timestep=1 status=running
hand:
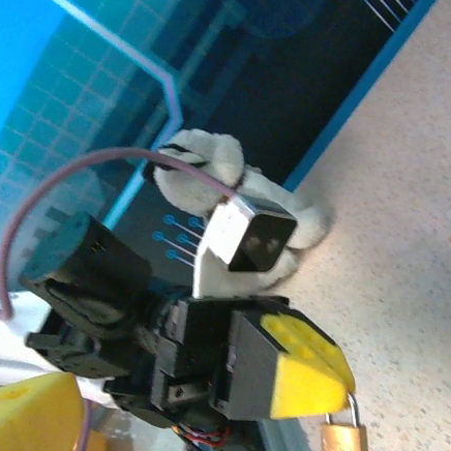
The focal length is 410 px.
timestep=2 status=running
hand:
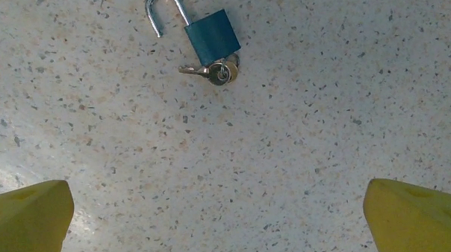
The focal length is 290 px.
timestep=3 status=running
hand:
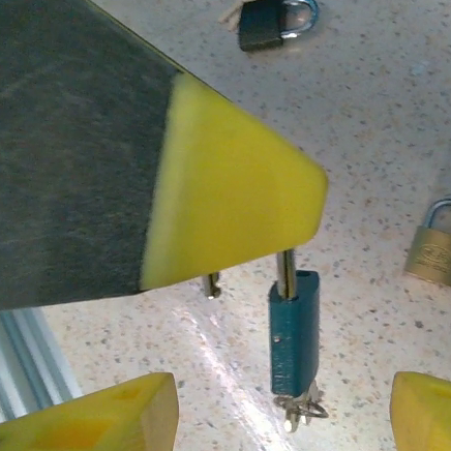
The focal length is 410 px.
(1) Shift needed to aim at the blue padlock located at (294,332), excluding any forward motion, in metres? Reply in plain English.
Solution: Centering the claw on the blue padlock located at (294,332) means moving it 0.002 m to the right and 0.014 m up.
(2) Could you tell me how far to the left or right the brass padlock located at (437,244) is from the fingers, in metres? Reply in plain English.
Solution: The sideways correction needed to align the end effector with the brass padlock located at (437,244) is 0.074 m to the right.
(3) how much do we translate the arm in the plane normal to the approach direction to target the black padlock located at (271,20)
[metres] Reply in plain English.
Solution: Aligning the claw with the black padlock located at (271,20) in the gripper frame takes 0.006 m to the left and 0.086 m up.
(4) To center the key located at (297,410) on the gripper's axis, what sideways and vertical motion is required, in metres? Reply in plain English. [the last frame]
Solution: Depth aside, aligning with the key located at (297,410) needs a move of 0.004 m to the right and 0.012 m down.
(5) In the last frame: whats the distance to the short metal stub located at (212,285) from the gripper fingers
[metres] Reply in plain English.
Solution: The short metal stub located at (212,285) sits 0.030 m from the gripper's fingertips.
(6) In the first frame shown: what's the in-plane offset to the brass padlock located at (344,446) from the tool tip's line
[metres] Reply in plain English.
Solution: Pointing the fingers straight at the brass padlock located at (344,446) calls for a shift of 0.031 m to the right and 0.104 m down.
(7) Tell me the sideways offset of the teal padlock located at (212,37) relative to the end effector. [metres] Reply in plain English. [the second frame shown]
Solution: I need to move sideways to line up with the teal padlock located at (212,37), and the move is 0.002 m to the left.
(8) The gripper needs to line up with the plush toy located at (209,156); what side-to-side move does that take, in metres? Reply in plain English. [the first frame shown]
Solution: Lining my fingers up with the plush toy located at (209,156) takes a sideways move of 0.086 m to the left.
